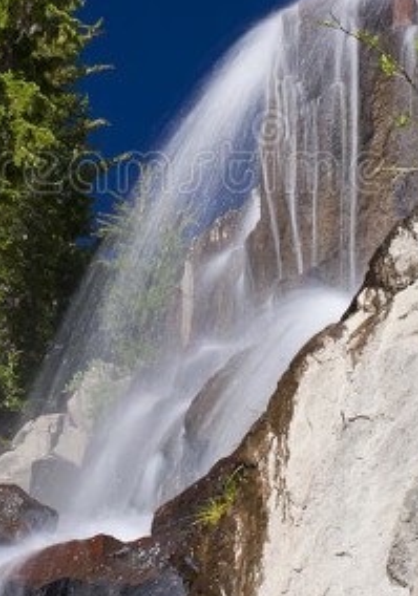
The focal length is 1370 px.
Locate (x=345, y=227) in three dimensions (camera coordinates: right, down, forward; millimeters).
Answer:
(1861, -961, 18664)

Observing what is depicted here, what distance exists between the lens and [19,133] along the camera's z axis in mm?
18513

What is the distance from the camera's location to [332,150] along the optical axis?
63.0 feet

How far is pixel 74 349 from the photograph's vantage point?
24.5m

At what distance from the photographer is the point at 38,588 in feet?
32.7

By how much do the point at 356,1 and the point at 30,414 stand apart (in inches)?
342

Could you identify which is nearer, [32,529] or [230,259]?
[32,529]

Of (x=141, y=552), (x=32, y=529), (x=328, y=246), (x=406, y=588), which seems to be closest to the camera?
(x=406, y=588)

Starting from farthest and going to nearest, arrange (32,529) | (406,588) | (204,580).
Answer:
(32,529) → (204,580) → (406,588)

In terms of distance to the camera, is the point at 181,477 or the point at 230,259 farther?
the point at 230,259

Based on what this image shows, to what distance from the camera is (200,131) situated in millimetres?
21997

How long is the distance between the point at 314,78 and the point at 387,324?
13.5 metres

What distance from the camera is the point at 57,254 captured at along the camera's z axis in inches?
1007

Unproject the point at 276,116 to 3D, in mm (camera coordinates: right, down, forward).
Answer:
(1005, -2700, 20216)

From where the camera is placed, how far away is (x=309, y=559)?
6339 mm

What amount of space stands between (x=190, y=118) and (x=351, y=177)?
4275 millimetres

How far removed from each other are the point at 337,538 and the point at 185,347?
594 inches

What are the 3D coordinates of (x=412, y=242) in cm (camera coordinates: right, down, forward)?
(101, -28, 684)

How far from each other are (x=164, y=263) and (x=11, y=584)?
52.1 ft

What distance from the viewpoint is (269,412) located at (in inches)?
284

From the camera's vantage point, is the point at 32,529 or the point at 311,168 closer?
the point at 32,529

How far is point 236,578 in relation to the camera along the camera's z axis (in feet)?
22.7

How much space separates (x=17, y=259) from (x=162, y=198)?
3.11 metres
